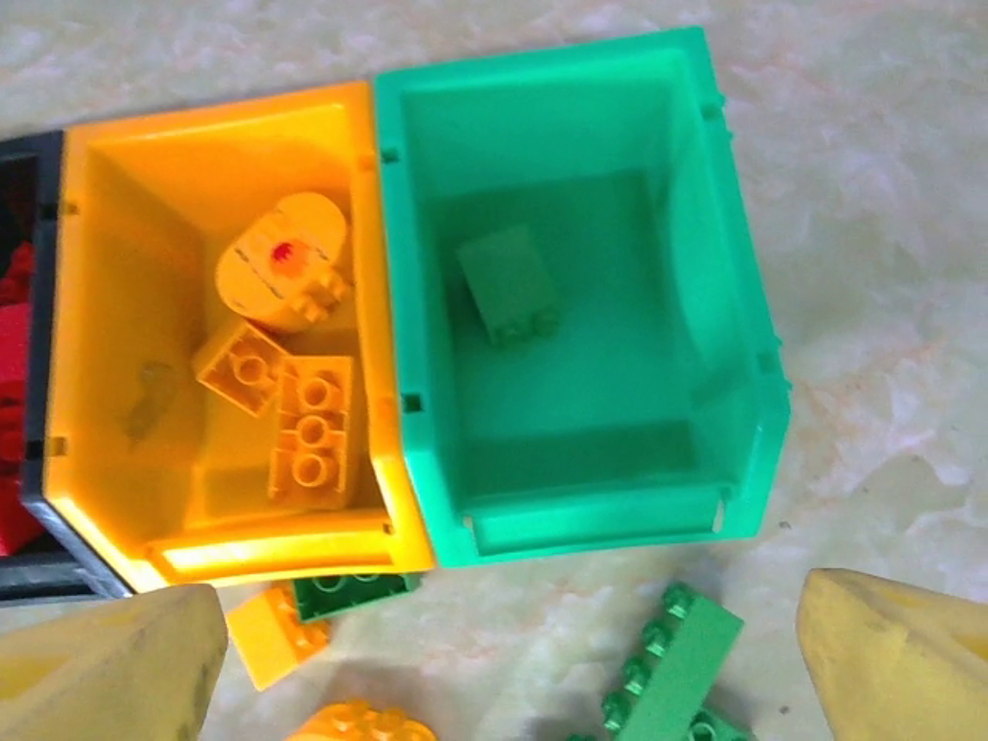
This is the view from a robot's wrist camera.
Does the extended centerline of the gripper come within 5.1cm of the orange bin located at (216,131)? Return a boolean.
false
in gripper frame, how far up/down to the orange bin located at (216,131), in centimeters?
6cm up
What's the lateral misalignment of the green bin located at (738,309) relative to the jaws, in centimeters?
7cm right
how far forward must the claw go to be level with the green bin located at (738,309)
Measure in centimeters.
11cm
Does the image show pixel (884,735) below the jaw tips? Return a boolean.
true
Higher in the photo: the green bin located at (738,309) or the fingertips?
the green bin located at (738,309)
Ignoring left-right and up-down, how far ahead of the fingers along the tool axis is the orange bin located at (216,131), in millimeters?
173mm
